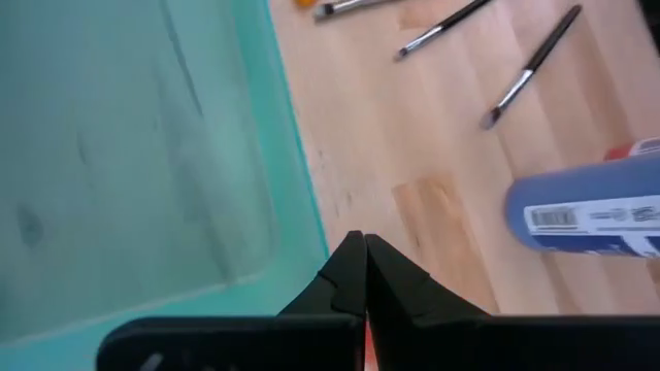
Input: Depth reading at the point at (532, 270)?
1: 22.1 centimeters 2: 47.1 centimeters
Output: 1
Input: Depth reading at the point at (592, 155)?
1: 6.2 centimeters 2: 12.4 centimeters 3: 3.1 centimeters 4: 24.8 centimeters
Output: 4
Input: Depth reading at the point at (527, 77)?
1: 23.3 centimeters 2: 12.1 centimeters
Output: 1
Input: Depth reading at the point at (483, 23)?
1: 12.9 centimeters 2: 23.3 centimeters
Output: 2
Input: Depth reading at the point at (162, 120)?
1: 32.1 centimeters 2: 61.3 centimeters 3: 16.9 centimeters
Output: 3
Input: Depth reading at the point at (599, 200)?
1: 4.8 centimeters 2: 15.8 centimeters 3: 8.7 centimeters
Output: 2
